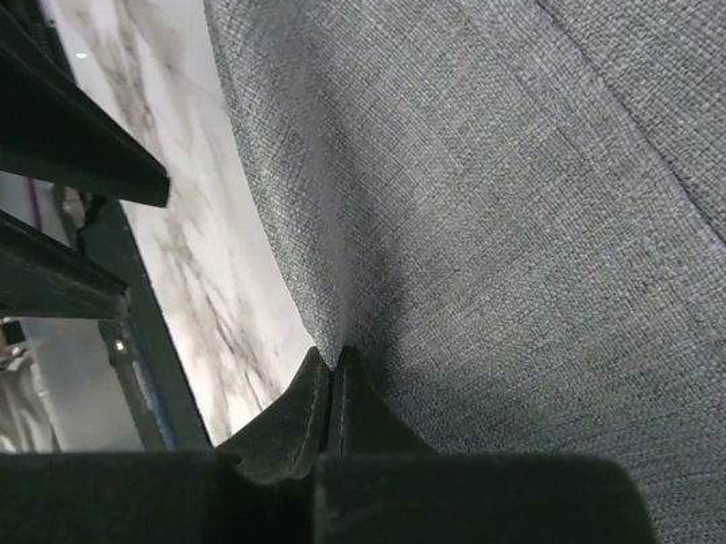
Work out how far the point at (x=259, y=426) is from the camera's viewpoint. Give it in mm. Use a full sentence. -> Along the camera's viewing axis, the point at (x=259, y=426) is 89 mm out.
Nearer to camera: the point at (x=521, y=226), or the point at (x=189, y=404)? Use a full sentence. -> Between the point at (x=521, y=226) and the point at (x=189, y=404), the one that comes first in depth is the point at (x=521, y=226).
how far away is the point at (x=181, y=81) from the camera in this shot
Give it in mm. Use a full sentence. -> In this image, the depth of the point at (x=181, y=81) is roughly 218 mm.
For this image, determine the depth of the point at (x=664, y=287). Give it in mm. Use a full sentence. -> The point at (x=664, y=287) has a depth from the camera of 95 mm.
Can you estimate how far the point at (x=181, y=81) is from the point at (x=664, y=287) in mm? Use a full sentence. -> Going straight from the point at (x=664, y=287) to the point at (x=181, y=81) covers 195 mm.
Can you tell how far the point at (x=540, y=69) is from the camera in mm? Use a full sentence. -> From the viewpoint of this photo, the point at (x=540, y=69) is 103 mm away.
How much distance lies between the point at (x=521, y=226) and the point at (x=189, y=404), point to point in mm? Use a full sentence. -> The distance of the point at (x=521, y=226) from the point at (x=189, y=404) is about 255 mm.
